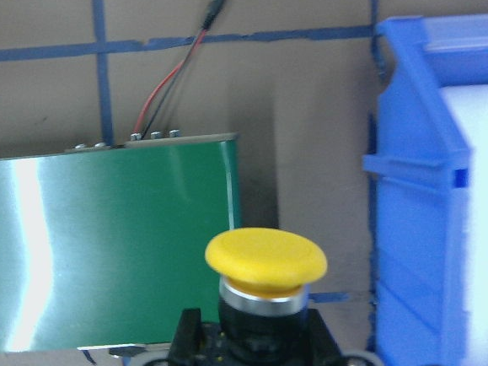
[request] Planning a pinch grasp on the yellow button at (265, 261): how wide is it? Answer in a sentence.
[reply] Side to side, the width of the yellow button at (265, 261) is about 1.6 inches.
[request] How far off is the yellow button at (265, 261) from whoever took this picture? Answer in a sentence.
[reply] The yellow button at (265, 261) appears at a camera distance of 5.2 inches.
